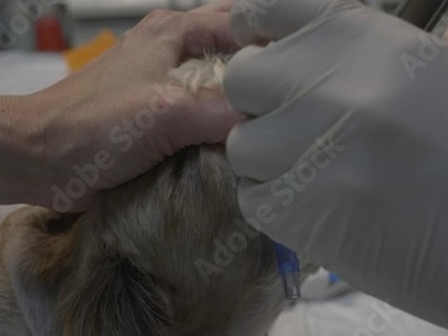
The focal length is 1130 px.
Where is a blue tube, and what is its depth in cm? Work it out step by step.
Position in the image: (288, 271)
Endpoints: (281, 245), (295, 299)
Apparent size = √((295 − 281)² + (299 − 245)²) = 56 px
Physical size ≈ 2.8 cm
Distance from the camera = focal length × physical size / apparent size = 1130 × 2.8 / 56 = 56.5 cm
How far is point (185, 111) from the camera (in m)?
0.53
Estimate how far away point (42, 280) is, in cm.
58.4
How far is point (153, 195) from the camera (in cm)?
55.0
